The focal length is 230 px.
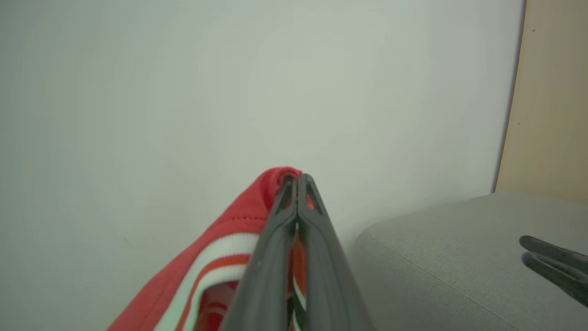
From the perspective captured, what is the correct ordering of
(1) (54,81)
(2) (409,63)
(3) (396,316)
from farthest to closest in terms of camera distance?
(2) (409,63) → (3) (396,316) → (1) (54,81)

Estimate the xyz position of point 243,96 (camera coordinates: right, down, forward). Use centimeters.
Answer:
(-11.4, -14.6, 53.1)

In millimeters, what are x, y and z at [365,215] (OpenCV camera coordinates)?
(270, 209, 830)

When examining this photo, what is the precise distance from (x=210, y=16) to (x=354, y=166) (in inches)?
22.62

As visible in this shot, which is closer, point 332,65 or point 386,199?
point 332,65

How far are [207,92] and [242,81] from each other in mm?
83

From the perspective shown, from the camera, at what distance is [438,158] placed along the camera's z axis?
3.268 feet

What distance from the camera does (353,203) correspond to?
30.88 inches

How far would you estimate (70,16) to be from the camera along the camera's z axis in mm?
356

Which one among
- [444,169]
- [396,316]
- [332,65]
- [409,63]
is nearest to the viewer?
[396,316]

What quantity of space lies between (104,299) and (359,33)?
3.015ft

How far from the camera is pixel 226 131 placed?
1.724 feet

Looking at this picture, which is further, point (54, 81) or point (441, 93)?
point (441, 93)

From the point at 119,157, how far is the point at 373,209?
787 mm

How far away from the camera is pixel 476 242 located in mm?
538

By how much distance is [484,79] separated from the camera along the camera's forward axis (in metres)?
1.054

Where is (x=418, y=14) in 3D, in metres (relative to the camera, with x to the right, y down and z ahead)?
(0.435, -0.497, 0.759)

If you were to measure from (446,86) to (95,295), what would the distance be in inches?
50.82

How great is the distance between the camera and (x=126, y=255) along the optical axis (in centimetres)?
46.6

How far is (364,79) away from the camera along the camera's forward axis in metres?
0.705

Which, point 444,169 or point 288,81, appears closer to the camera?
point 288,81

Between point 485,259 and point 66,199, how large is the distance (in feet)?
2.812

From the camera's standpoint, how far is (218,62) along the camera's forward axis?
0.489 metres
